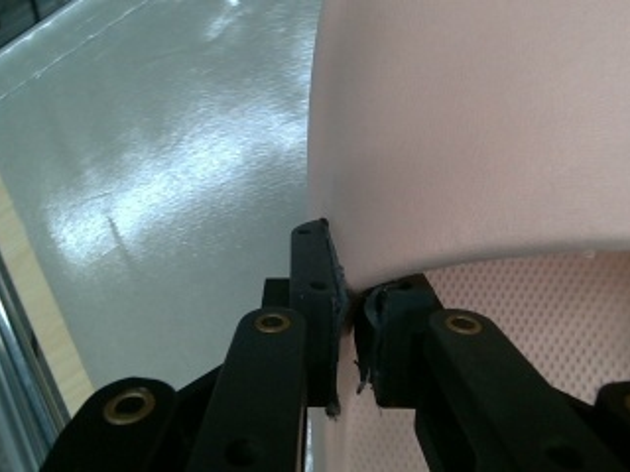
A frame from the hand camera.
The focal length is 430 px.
Along the camera's viewing axis, the spot at pixel 18,284 is 8.5 inches out.
Judging by eye, the spot at pixel 552,335 is 6.4 inches from the camera.
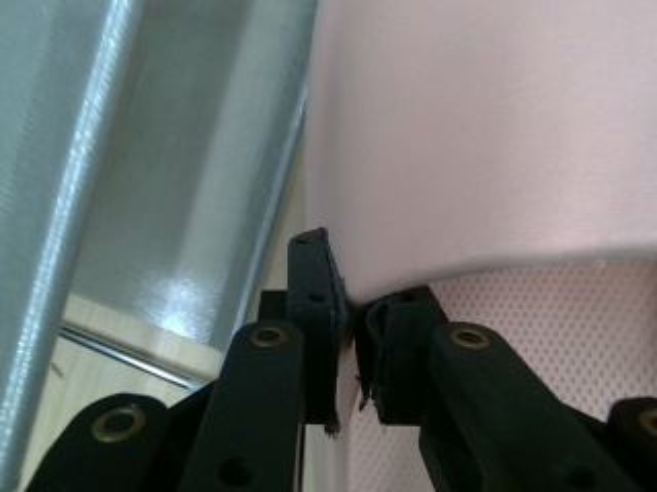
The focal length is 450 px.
Along the camera's viewing axis, the spot at pixel 296,365 is 2.7 inches out.
Judging by eye, the spot at pixel 52,394 is 13.1 inches from the camera.
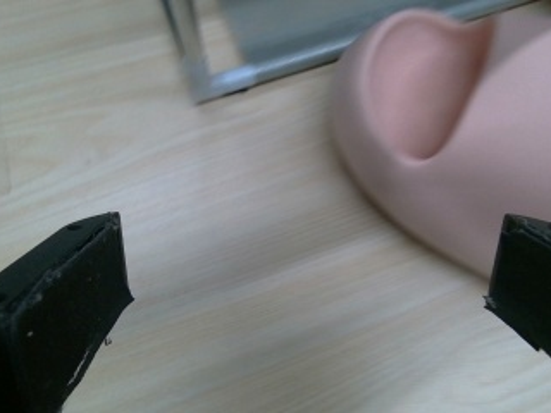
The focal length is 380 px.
Along the camera's viewing axis, the spot at pixel 23,128 is 8.1 inches out.
Judging by eye, the spot at pixel 371,97 is 6.5 inches from the camera.
